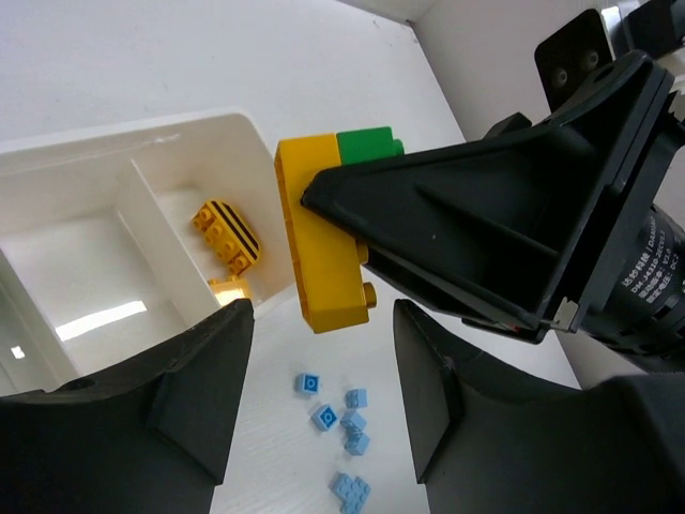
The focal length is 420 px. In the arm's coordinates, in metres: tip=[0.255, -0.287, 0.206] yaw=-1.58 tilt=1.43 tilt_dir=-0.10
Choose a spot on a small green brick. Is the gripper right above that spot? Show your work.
Small green brick: at (365, 145)
Spot straight below the gripper: (328, 308)
Gap right in the image ≈ -0.012 m, ignoring height (the point only appears right of the landing spot because of the viewpoint)
Gap up in the image ≈ 0.041 m
Image right, in the arm's axes = (cos(yaw), sin(yaw)) = (cos(-1.58), sin(-1.58)) = (-0.009, -1.000)
Image up, in the arm's axes = (-sin(yaw), cos(yaw)) = (1.000, -0.009)
Move = gap right · image right + gap up · image up = -0.012 · (-0.009, -1.000) + 0.041 · (1.000, -0.009) = (0.041, 0.012) m
Goal = tip + move = (0.255, -0.287) + (0.041, 0.012) = (0.296, -0.275) m
Distance to move = √(0.041² + 0.012²) = 0.043 m
Lined up (within 0.02 m)? 0.043 ≥ 0.02, so no
